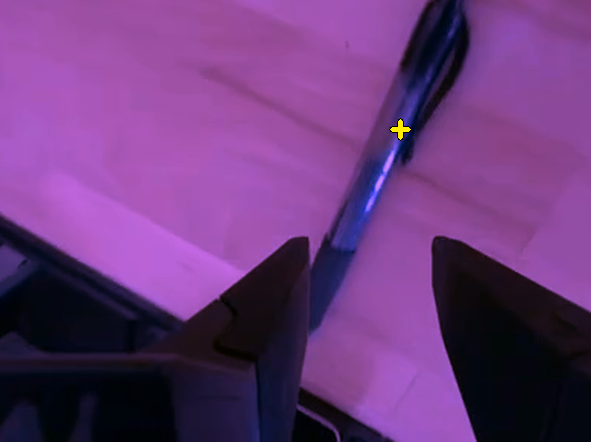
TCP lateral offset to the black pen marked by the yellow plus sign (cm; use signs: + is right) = 1.0
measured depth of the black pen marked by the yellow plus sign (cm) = 13.3
